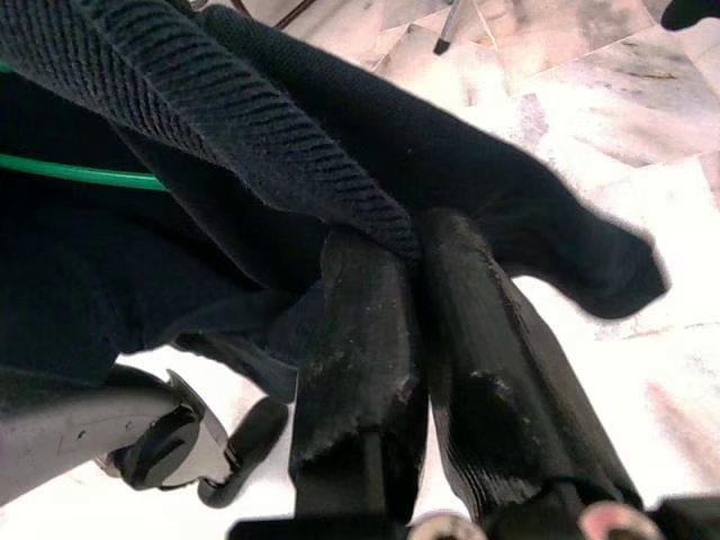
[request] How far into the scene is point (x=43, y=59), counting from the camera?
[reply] I'd say 6.6 cm.
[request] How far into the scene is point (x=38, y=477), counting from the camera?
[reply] I'd say 28.5 cm.
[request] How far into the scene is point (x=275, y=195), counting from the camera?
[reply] I'd say 7.3 cm.
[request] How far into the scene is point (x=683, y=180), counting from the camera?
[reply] I'd say 82.9 cm.
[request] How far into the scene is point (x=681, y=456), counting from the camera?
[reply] I'd say 65.1 cm.
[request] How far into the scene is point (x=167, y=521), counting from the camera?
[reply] I'd say 74.6 cm.
